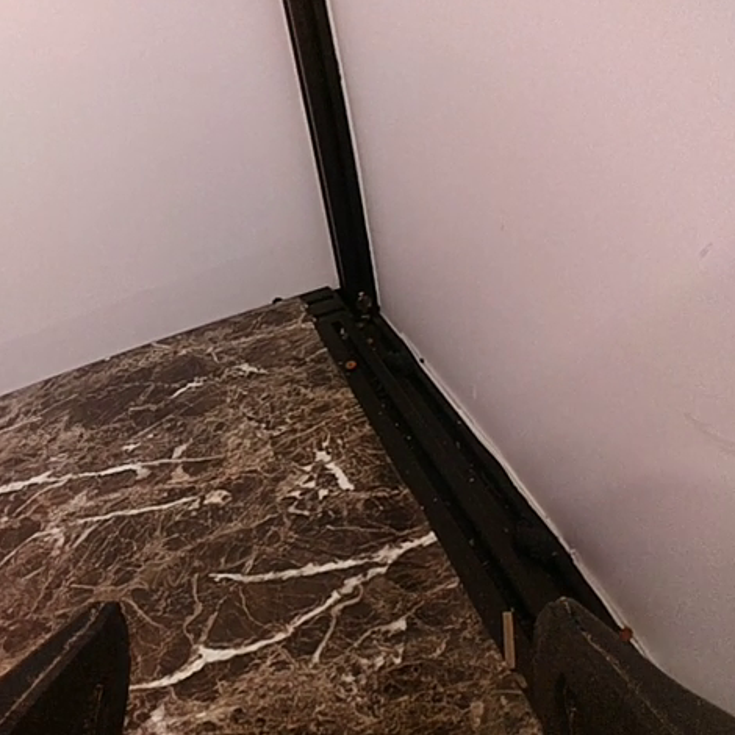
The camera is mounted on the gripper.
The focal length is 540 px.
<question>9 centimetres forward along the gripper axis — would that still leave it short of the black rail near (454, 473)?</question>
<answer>yes</answer>
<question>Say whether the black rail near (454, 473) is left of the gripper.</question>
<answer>no</answer>
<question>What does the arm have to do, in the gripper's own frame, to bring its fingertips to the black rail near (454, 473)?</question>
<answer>right: 7.3 centimetres, down: 10.5 centimetres and forward: 18.9 centimetres</answer>
